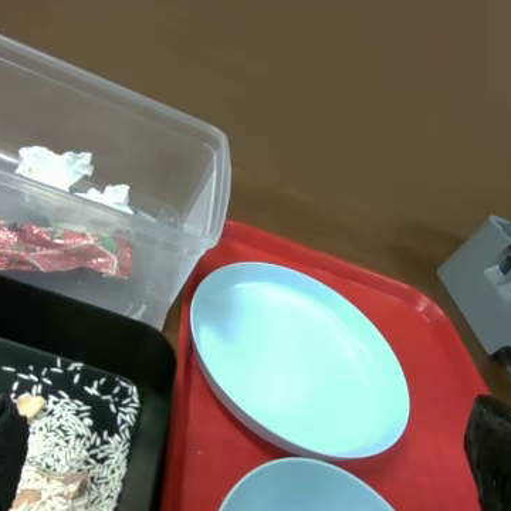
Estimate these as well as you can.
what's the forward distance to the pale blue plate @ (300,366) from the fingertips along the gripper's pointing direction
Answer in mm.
Roughly 216mm ahead of the tips.

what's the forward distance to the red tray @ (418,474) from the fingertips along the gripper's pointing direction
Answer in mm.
Roughly 155mm ahead of the tips.

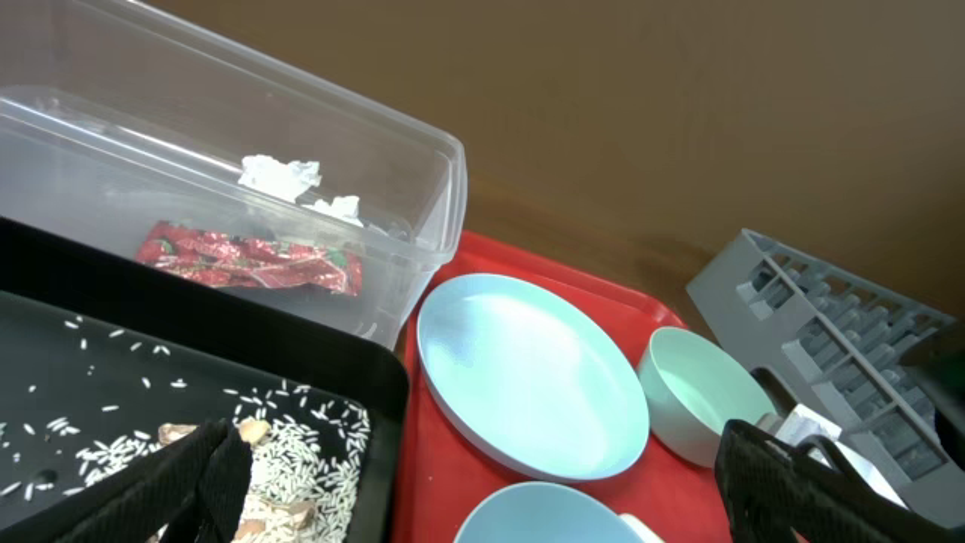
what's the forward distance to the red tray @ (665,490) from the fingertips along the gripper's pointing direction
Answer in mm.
Roughly 166mm ahead of the tips.

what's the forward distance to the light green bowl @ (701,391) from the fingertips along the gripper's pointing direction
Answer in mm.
Roughly 272mm ahead of the tips.

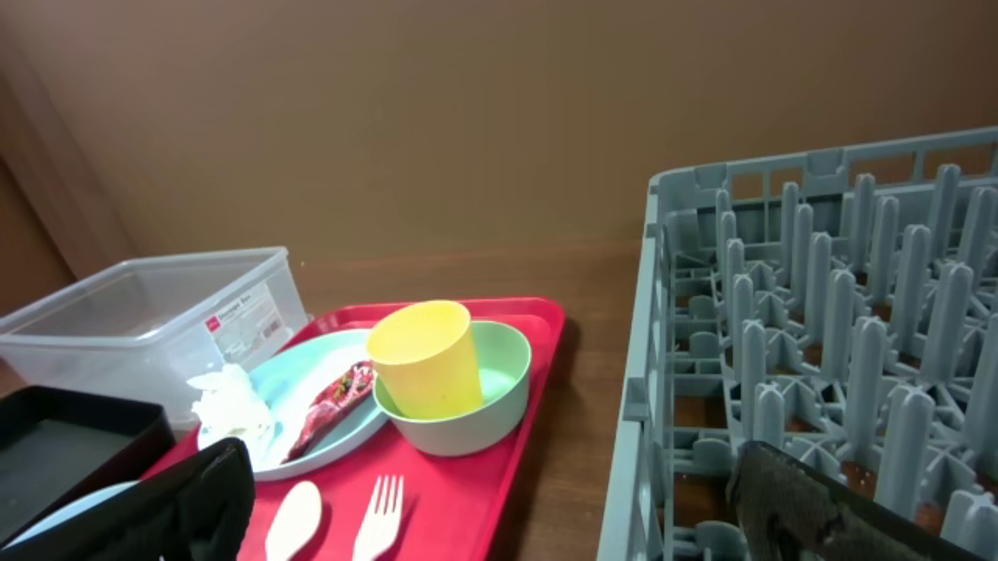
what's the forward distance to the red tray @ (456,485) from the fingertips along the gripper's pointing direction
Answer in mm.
Roughly 173mm ahead of the tips.

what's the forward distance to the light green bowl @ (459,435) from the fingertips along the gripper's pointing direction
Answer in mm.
Roughly 183mm ahead of the tips.

